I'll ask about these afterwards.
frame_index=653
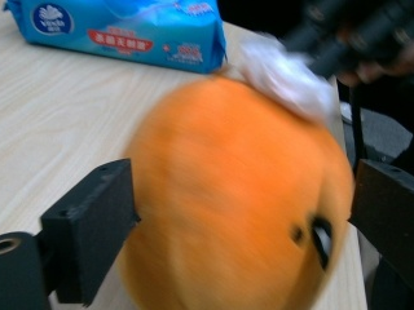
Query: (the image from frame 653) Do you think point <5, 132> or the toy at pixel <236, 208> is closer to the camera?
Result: toy at pixel <236, 208>
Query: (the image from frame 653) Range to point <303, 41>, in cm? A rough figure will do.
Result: 15
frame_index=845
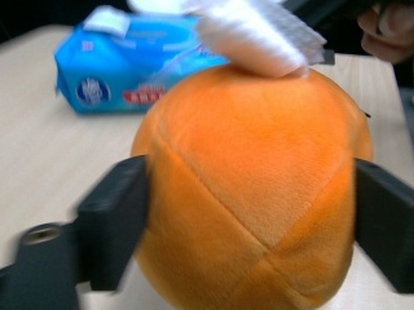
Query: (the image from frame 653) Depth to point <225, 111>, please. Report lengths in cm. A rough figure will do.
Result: 12
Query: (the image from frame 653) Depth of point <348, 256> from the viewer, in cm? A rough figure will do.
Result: 19
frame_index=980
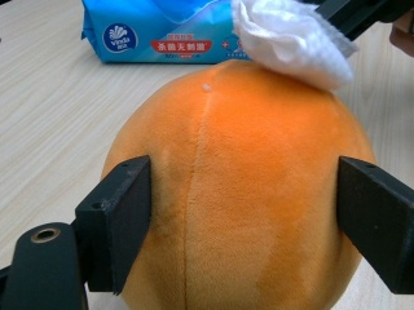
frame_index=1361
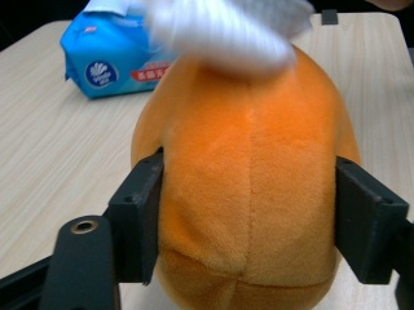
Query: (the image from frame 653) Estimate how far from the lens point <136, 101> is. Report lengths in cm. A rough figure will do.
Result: 26
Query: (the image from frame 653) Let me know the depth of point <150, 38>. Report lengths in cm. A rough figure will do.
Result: 28
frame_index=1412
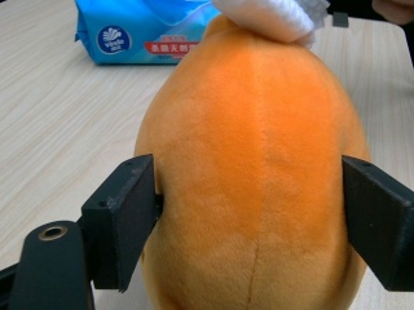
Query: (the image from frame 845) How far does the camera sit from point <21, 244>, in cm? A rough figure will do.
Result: 6
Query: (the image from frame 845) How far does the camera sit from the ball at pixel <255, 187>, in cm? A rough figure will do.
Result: 8
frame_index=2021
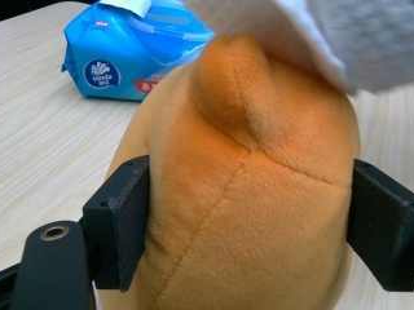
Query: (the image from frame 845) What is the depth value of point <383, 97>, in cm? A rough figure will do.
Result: 31
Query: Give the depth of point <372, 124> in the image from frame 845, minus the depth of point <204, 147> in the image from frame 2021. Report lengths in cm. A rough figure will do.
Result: 20
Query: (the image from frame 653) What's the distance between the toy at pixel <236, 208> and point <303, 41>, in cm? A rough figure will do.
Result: 10
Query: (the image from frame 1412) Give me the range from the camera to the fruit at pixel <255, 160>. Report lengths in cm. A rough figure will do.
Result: 8
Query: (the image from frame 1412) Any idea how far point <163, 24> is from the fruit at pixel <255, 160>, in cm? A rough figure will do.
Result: 24
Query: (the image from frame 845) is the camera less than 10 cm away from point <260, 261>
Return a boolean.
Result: true
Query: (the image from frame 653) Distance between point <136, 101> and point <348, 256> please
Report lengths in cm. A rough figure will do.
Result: 22
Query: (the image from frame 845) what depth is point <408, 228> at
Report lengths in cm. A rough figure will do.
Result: 6
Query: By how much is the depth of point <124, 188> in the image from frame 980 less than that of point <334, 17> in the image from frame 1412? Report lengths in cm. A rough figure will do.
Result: 32
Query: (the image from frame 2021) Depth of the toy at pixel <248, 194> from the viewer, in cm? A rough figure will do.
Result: 7
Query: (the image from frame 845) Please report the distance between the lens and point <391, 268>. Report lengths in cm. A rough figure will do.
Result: 7
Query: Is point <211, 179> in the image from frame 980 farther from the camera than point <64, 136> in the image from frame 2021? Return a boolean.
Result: false
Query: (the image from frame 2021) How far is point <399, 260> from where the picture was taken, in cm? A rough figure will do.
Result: 7
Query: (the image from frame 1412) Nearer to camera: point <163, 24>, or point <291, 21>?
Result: point <291, 21>
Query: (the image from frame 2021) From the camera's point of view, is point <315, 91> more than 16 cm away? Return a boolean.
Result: false
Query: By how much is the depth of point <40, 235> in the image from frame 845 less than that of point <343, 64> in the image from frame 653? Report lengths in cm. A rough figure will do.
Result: 8
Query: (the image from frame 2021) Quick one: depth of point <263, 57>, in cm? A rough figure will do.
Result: 7
